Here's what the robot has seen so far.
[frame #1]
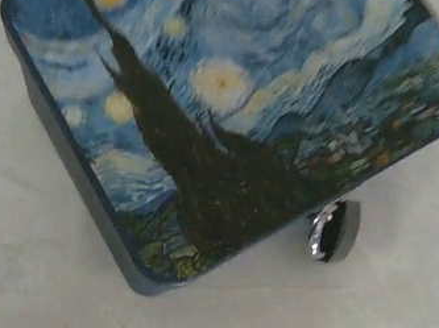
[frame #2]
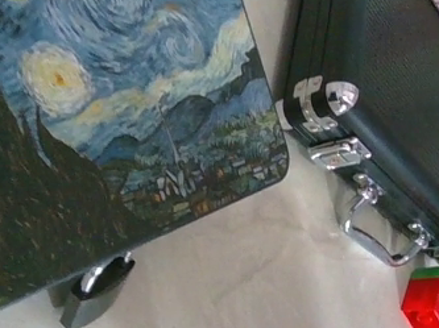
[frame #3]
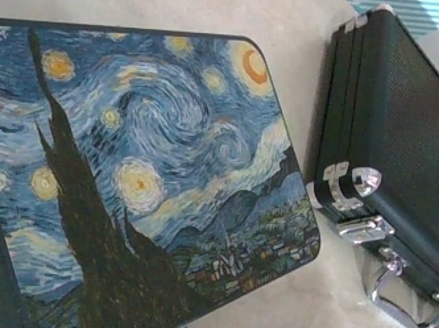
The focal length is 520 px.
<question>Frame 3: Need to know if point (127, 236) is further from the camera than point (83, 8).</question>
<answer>no</answer>
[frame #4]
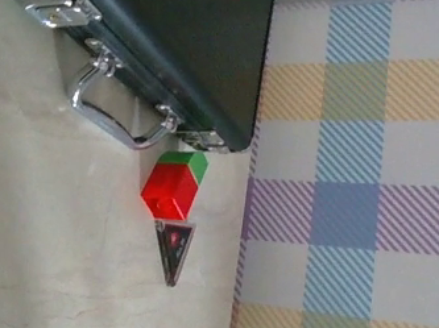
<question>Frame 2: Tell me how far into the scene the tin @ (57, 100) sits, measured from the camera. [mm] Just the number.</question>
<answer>163</answer>
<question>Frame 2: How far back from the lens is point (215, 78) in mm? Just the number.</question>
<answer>221</answer>
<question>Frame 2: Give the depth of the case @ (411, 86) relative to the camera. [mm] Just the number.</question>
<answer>406</answer>
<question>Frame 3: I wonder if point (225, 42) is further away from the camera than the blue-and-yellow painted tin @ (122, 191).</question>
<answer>yes</answer>
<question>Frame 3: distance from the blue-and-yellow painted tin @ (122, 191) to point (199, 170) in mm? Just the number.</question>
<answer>44</answer>
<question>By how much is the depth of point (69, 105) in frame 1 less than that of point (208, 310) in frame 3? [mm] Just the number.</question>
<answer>30</answer>
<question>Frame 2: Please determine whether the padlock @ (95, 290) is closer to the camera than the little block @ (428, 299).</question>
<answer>yes</answer>
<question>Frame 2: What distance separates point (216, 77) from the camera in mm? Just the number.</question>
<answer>222</answer>
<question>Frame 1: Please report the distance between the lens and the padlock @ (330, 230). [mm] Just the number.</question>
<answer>237</answer>
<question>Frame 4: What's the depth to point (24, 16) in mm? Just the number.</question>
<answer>316</answer>
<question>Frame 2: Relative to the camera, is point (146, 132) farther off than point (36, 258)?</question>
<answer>yes</answer>
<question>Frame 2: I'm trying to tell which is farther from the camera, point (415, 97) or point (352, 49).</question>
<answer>point (415, 97)</answer>
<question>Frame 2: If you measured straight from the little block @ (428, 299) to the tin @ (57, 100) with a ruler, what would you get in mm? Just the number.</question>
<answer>401</answer>
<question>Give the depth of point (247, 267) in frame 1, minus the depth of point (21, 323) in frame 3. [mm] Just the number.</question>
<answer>94</answer>
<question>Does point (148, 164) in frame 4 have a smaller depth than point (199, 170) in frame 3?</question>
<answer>no</answer>
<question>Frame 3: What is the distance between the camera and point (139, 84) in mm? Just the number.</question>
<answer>224</answer>
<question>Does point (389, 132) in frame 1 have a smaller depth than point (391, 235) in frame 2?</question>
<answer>yes</answer>
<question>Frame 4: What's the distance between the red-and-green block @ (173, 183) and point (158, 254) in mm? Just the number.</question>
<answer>74</answer>
